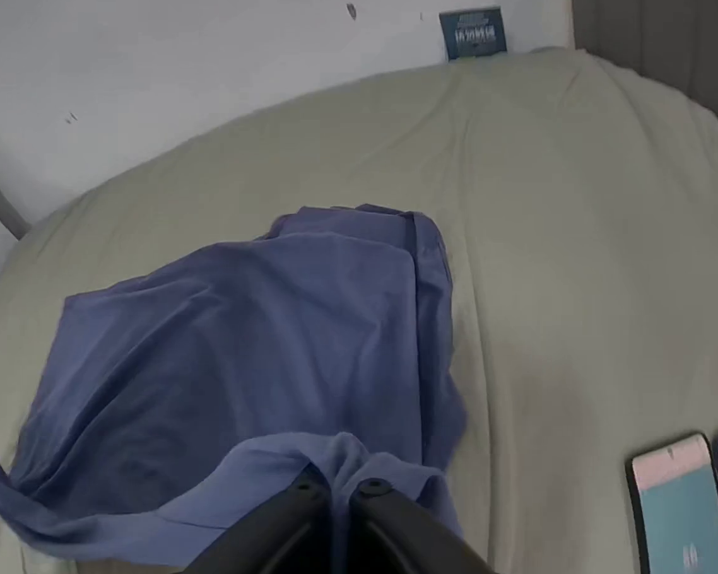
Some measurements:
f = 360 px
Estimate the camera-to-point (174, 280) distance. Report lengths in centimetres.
41.6 cm
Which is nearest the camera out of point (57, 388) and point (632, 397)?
point (632, 397)
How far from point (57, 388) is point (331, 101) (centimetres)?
78.1 cm
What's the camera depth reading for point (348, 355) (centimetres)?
27.2 cm
